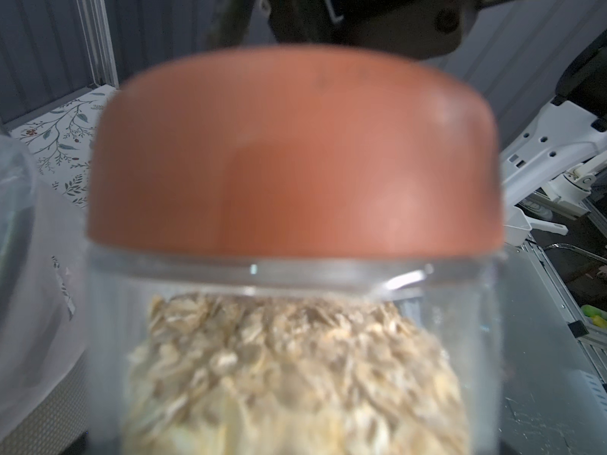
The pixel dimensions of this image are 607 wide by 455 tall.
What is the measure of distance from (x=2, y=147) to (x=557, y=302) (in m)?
0.967

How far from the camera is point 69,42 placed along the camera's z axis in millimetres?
517

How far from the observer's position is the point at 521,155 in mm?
318

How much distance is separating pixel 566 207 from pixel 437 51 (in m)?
1.360

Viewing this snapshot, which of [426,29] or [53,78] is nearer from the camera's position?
[426,29]

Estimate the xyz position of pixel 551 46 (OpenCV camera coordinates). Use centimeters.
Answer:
(45.2, -31.1, 50.0)

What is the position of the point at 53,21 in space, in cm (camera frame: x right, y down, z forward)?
(-50.0, -38.6, 47.3)

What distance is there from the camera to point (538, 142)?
12.04 inches

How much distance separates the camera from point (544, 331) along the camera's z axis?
593mm

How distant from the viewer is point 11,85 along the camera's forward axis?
44.1cm

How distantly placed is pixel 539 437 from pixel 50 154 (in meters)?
0.937

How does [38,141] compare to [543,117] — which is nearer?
[543,117]

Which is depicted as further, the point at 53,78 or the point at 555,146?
the point at 53,78

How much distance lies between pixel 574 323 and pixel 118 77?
1232mm

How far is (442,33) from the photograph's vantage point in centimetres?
8.7

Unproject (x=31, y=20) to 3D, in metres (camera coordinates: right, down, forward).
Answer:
(-0.507, -0.361, 0.437)

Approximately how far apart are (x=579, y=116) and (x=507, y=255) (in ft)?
1.734

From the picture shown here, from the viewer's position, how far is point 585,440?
45.5 cm

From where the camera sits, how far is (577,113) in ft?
0.932

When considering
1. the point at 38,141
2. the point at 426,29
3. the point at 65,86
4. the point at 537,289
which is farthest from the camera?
the point at 537,289

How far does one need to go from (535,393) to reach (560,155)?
0.412m

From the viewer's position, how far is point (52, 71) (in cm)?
50.4

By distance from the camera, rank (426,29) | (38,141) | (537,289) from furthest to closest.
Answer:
1. (537,289)
2. (38,141)
3. (426,29)
